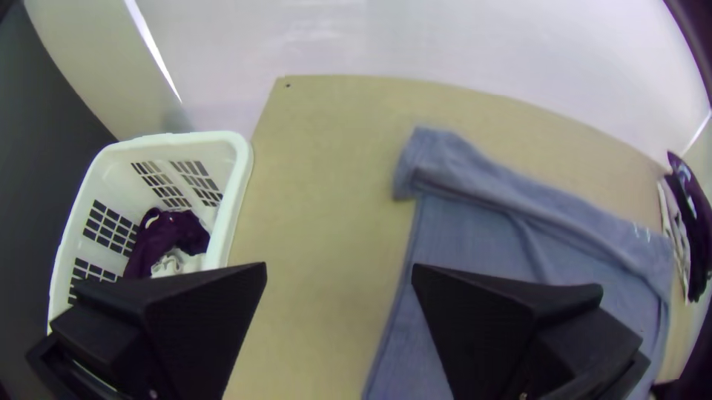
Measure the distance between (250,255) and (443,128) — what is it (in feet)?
0.883

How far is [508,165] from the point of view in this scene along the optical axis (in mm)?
265

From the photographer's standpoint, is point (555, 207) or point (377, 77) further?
point (377, 77)

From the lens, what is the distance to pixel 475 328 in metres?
0.062

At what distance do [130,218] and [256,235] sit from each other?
0.423 metres

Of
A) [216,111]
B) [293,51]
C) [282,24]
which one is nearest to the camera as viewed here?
[282,24]

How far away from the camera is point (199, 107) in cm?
60.4

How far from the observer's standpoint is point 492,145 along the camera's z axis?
27.9 centimetres

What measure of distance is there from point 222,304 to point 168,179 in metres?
0.438

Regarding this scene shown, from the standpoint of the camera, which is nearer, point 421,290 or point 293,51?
point 421,290

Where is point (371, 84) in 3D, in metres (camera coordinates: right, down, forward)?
(0.047, -0.171, 0.335)

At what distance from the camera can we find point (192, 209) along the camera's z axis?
47.5 cm

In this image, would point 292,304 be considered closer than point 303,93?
Yes

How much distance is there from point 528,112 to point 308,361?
0.448m

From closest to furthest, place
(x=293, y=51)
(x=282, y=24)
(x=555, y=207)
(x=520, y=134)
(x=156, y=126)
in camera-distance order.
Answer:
(x=555, y=207) < (x=520, y=134) < (x=282, y=24) < (x=293, y=51) < (x=156, y=126)

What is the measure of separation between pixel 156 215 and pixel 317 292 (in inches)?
18.19

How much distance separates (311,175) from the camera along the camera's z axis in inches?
10.79

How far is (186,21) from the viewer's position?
0.361 metres

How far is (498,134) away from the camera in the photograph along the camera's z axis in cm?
28.6

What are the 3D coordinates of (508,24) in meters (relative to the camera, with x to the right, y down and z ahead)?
(0.303, -0.323, 0.292)

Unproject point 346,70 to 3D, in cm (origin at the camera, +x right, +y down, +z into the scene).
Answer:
(1.7, -27.2, 46.8)

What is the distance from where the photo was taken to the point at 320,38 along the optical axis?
41.0cm

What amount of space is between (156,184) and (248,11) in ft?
1.251
